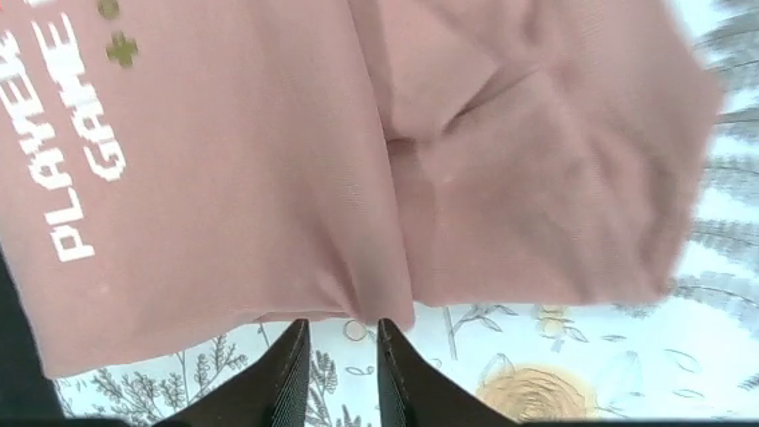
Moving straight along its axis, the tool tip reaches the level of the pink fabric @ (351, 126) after 6 cm.
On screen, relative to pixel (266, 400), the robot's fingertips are higher.
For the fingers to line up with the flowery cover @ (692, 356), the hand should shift 12 cm to the right.
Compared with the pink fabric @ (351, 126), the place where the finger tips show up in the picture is lower.
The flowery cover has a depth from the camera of 18 cm.
